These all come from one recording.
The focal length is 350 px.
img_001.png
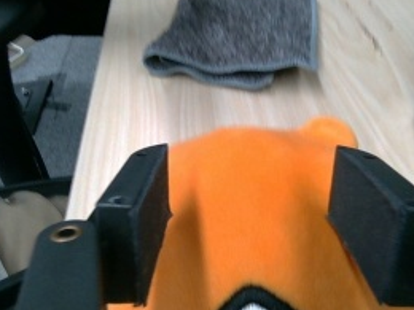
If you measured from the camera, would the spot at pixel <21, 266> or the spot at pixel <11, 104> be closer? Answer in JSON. {"estimate": "spot at pixel <21, 266>"}
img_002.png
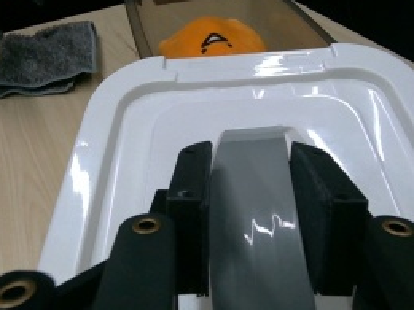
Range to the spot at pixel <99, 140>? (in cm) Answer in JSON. {"estimate_cm": 16.0}
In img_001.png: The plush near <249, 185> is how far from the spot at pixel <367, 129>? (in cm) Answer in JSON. {"estimate_cm": 19.4}
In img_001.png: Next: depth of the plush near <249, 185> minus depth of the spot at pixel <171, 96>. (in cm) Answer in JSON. {"estimate_cm": -20.4}
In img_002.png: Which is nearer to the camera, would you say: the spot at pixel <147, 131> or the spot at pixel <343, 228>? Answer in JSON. {"estimate": "spot at pixel <343, 228>"}
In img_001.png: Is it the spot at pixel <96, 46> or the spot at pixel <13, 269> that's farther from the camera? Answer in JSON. {"estimate": "spot at pixel <96, 46>"}
